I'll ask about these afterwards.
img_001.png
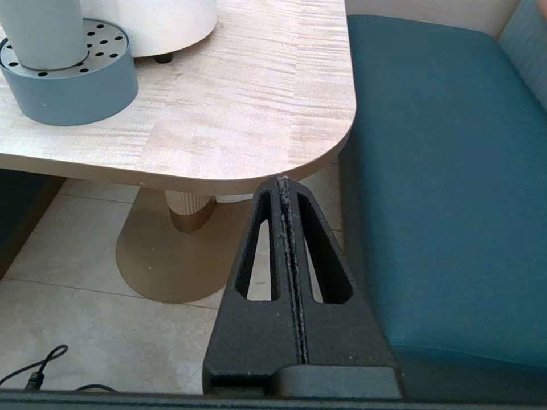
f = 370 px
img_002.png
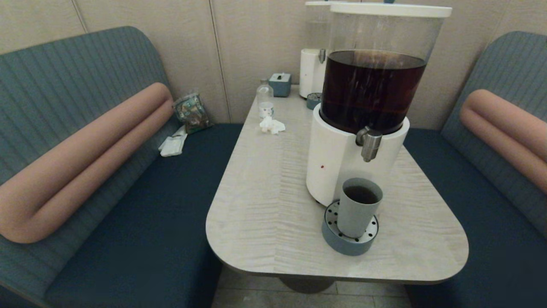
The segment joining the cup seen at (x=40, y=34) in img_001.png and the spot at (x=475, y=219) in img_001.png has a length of 66 cm.
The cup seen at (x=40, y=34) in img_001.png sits 29 cm from the camera.
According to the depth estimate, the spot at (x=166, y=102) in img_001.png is 36 cm from the camera.
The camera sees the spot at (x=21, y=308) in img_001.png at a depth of 89 cm.
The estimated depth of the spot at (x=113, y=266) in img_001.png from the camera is 98 cm.
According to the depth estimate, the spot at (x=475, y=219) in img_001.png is 64 cm from the camera.
